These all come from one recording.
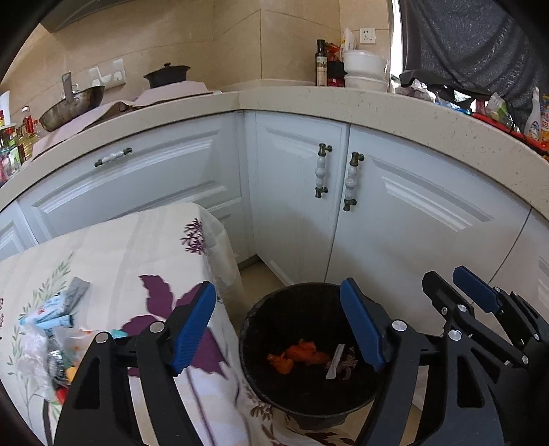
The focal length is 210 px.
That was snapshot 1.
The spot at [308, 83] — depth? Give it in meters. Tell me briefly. 0.718 metres.
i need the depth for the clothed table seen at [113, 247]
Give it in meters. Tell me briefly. Looks like 0.237 metres.
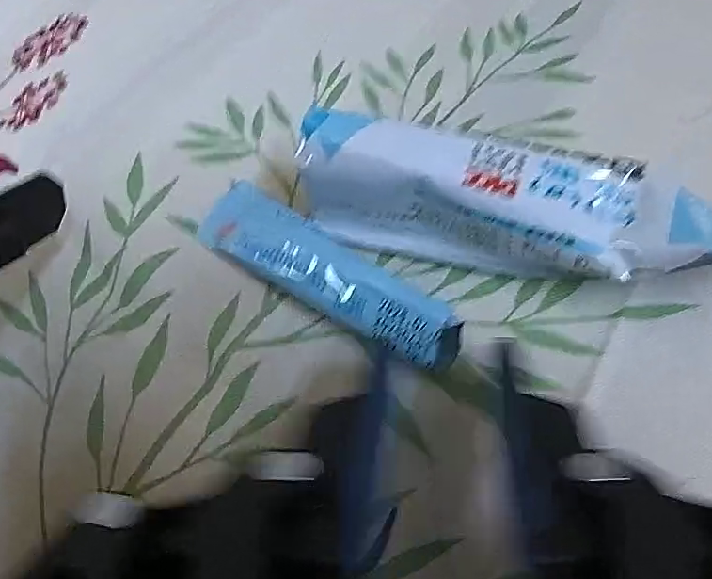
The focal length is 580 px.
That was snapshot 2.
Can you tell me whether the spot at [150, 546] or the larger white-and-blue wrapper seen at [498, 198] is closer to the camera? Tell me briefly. The spot at [150, 546] is nearer the lens.
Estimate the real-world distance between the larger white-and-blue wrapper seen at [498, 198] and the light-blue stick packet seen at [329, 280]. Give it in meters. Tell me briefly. Around 0.045 metres, point to point.
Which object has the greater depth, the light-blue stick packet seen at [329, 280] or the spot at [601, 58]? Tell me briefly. I think the spot at [601, 58].
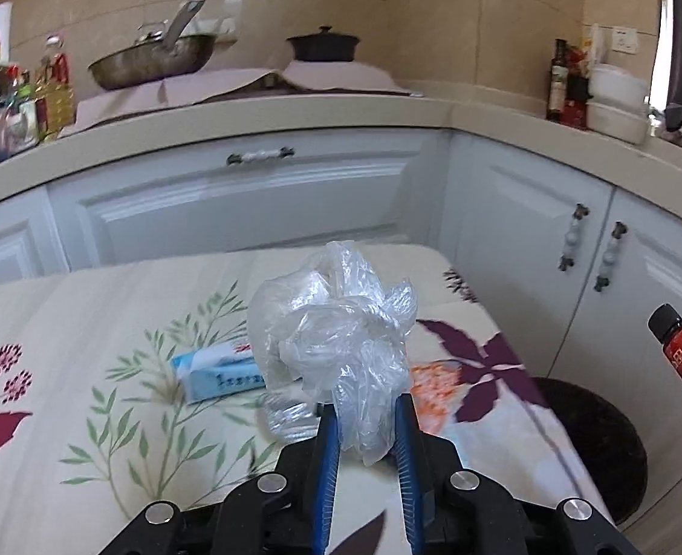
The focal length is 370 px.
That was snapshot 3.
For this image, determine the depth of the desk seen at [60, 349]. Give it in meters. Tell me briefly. That's 0.284 metres.
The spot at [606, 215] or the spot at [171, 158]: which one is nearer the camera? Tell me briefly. The spot at [606, 215], it seems.
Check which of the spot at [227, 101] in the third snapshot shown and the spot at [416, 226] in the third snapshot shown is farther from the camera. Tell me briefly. The spot at [416, 226] in the third snapshot shown lies farther out.
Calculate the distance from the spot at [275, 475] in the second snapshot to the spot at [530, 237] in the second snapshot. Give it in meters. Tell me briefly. Straight line: 0.079 metres.
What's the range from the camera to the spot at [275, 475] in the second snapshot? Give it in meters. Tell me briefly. Roughly 0.083 metres from the viewpoint.
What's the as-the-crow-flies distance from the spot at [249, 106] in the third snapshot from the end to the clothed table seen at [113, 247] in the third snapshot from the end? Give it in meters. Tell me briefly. That's roughly 0.495 metres.
